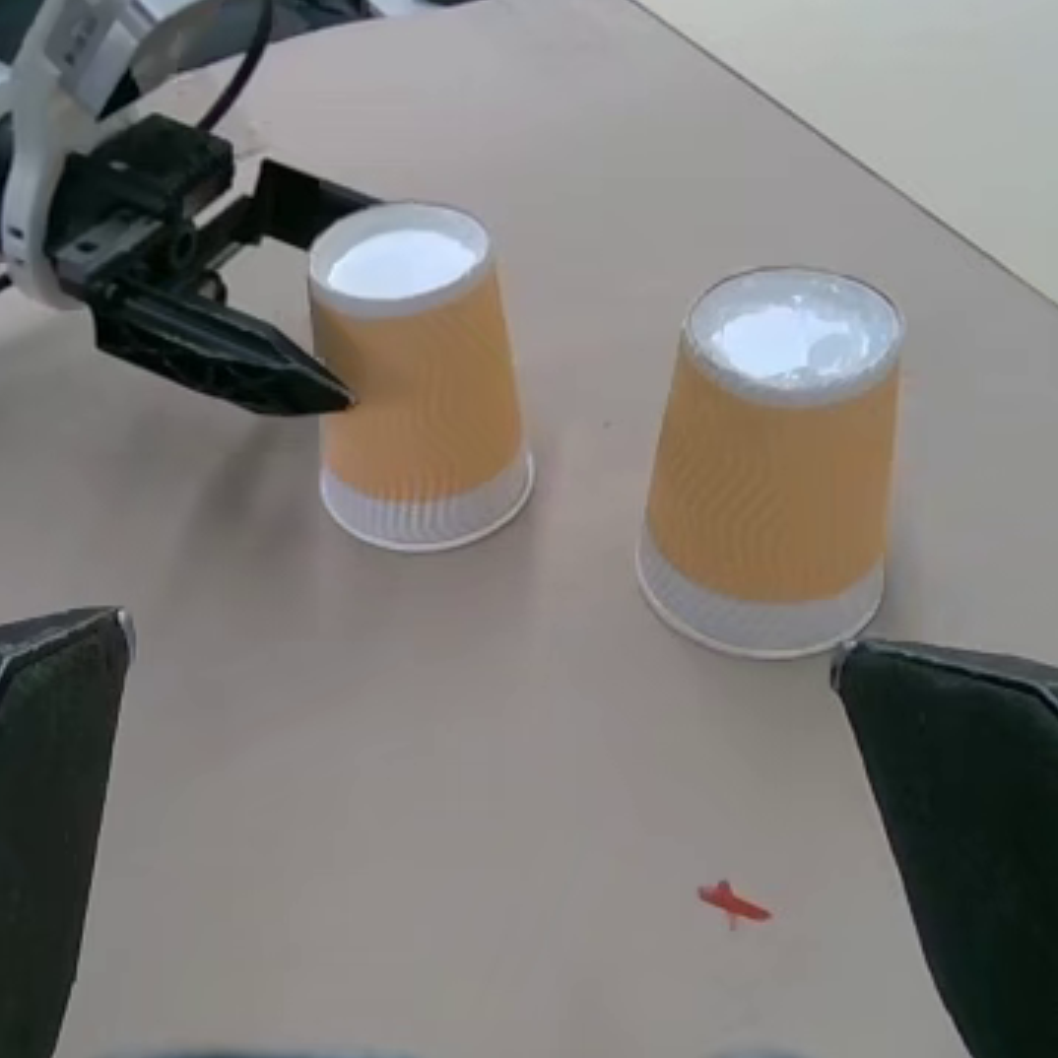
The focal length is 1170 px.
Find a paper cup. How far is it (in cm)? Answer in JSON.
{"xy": [424, 462], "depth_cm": 35.1}
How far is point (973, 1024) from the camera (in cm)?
8.4
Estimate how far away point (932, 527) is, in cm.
34.9
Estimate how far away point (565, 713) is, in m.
0.32
